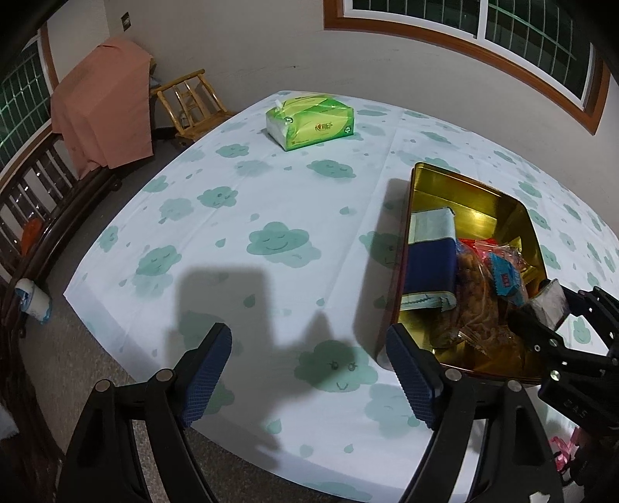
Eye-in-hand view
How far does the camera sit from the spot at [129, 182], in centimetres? 145.6 centimetres
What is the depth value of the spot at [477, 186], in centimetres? 23.7 centimetres
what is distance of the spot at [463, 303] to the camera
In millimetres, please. 161 millimetres
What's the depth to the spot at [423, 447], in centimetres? 13.3 centimetres
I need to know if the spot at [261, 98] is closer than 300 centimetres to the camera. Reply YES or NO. YES
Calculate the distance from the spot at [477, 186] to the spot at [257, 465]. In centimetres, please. 37.7 centimetres
